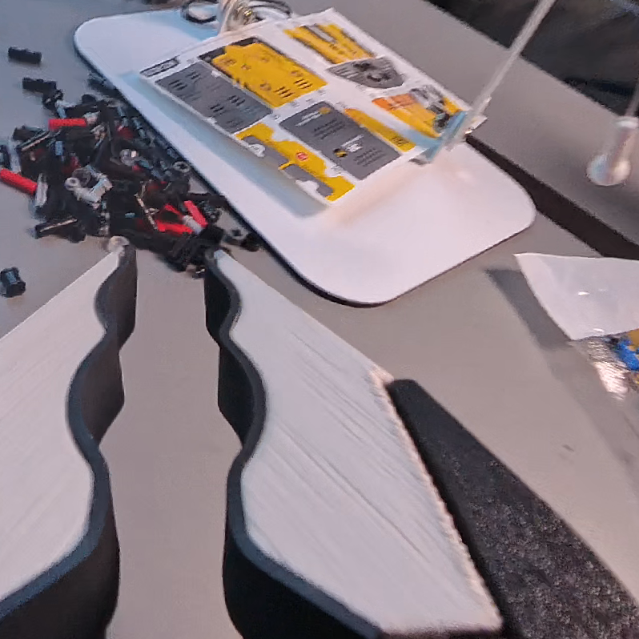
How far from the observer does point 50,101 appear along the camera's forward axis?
0.28m

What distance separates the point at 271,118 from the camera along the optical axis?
0.32 meters

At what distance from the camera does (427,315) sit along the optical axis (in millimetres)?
288

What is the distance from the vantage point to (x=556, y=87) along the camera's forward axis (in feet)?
1.67

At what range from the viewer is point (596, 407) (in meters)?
0.29
